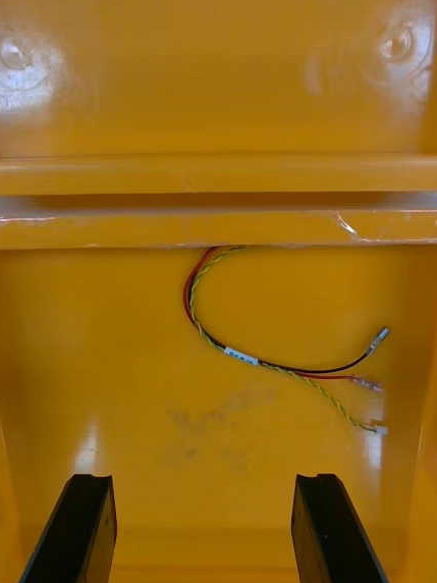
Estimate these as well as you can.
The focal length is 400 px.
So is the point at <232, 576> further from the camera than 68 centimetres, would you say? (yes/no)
No.
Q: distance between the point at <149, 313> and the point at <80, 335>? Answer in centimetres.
Roughly 4.9 centimetres.
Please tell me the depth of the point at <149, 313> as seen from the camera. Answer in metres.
Roughly 0.259 metres.
